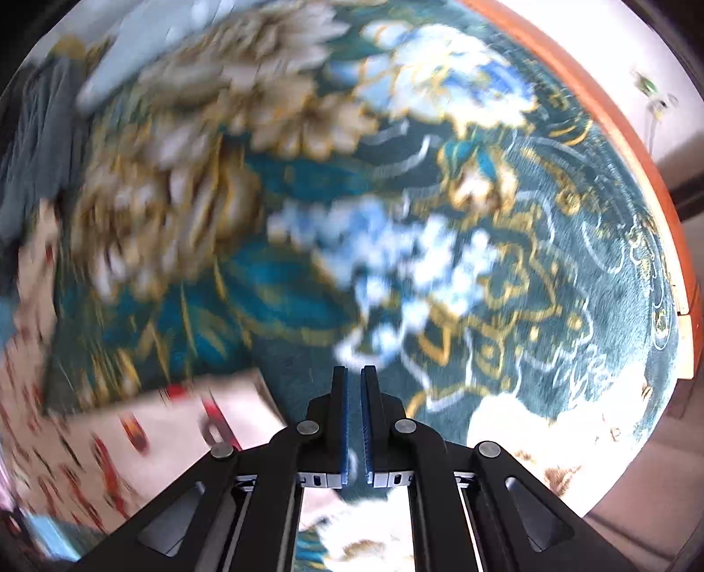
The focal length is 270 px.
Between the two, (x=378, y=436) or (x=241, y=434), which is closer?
(x=378, y=436)

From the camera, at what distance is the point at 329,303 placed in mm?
144

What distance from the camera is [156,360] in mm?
140

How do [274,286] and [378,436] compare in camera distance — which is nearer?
[378,436]

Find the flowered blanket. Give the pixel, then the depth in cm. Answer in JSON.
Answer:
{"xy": [441, 265], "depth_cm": 14.7}

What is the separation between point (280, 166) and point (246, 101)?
0.081m

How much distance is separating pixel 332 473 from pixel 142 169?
245mm

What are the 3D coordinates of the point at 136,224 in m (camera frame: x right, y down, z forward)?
(-0.160, -0.049, 0.154)

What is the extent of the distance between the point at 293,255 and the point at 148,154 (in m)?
0.169

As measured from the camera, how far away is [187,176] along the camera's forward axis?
15.9 cm

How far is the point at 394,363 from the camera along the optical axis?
13.8 centimetres

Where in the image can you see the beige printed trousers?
[129, 443]

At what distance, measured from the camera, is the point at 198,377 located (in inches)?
5.42

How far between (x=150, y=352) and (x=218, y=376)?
57mm

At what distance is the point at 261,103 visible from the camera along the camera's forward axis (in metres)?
0.169

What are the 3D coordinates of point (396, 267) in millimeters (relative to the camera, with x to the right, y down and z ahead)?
(24, -10, 147)

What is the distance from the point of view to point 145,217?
15.5 cm

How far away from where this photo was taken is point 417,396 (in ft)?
0.441
